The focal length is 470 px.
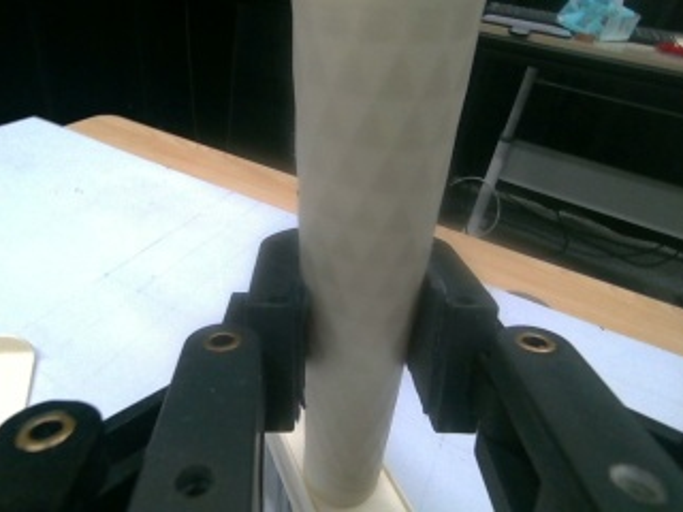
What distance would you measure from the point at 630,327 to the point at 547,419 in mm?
384

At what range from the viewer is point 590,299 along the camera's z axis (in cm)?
40.3

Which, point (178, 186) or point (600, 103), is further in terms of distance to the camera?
point (600, 103)

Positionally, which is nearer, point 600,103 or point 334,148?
point 334,148

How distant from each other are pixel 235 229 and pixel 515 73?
134.5 centimetres

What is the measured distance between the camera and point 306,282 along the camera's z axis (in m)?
0.09

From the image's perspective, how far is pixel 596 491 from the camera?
48mm

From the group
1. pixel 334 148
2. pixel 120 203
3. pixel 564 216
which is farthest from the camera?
pixel 564 216

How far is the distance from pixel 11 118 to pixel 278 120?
76.4 cm

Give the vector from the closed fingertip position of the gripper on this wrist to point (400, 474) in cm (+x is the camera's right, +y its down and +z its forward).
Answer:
(2.7, 10.1, 11.7)

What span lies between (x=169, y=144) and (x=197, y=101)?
40.77 inches

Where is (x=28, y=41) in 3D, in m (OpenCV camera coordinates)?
(-0.778, -0.535, 1.099)

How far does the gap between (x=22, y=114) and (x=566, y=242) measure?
185.6 cm

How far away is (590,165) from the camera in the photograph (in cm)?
148.7

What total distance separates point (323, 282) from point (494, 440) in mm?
38

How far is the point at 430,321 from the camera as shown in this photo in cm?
8.2

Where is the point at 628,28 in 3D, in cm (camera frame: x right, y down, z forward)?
(63.4, -50.4, 106.1)

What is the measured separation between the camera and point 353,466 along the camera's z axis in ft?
0.38

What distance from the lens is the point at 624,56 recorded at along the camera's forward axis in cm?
92.3

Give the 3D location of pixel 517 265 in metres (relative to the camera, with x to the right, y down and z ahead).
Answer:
(0.158, 0.009, 0.429)

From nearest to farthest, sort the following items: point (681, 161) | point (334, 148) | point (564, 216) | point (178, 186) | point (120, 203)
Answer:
point (334, 148)
point (120, 203)
point (178, 186)
point (681, 161)
point (564, 216)

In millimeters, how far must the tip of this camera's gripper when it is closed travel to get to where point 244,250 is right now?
259

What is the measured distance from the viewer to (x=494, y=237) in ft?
5.85

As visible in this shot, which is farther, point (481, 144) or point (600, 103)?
point (481, 144)

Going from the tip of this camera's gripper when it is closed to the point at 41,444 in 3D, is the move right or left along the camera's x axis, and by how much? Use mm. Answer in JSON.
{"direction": "left", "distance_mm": 38}

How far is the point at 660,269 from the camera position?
1775 mm

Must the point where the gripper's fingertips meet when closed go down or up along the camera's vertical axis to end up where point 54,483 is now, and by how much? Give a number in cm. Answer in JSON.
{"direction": "down", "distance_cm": 1.8}
